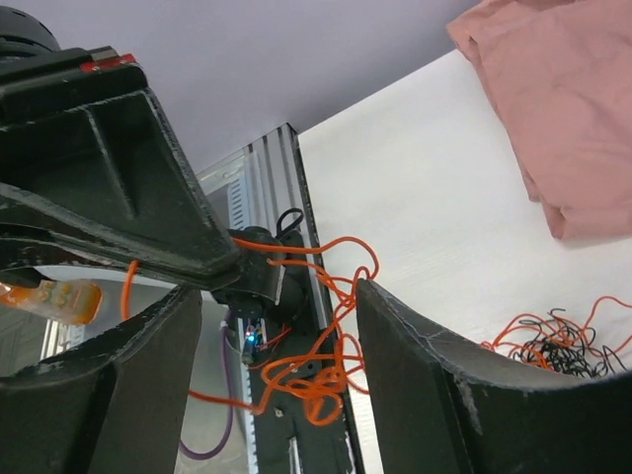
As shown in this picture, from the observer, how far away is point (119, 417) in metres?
0.073

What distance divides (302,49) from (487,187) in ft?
1.052

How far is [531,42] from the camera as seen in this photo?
1.658 ft

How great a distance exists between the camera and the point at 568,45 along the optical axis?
49.1cm

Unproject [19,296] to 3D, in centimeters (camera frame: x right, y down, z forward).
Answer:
(-45.6, 9.2, 61.4)

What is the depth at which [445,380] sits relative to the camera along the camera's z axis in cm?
7.1

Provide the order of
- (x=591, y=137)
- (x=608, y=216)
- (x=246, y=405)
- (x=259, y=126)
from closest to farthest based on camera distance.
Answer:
(x=608, y=216)
(x=591, y=137)
(x=246, y=405)
(x=259, y=126)

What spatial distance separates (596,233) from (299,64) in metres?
0.436

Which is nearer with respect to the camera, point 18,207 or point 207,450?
point 18,207

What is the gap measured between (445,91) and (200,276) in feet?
1.752

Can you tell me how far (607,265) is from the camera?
40.7cm

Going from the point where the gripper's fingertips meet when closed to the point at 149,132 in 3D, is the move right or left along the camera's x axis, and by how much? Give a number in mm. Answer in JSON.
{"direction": "left", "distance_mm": 48}

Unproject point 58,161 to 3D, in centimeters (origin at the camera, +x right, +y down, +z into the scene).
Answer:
(-9.3, -2.7, 14.7)

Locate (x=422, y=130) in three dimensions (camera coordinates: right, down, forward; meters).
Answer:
(0.137, -0.138, 0.570)

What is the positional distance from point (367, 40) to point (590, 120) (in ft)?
1.012

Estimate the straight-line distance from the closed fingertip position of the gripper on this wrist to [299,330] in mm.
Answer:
382

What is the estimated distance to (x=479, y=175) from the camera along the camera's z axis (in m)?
0.505

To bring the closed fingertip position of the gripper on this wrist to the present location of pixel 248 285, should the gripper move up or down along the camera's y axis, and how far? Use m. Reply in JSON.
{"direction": "down", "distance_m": 0.031}

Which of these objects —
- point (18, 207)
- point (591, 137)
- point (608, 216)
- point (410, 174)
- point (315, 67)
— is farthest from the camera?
point (315, 67)

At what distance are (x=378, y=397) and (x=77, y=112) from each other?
13.7 centimetres

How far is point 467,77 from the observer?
57.2 cm

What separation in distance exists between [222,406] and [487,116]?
485 millimetres

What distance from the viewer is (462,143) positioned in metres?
0.532

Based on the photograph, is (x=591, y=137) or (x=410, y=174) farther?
(x=410, y=174)

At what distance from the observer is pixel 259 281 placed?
0.424 metres

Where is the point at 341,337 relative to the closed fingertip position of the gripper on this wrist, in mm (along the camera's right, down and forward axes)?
(42, 99, 348)
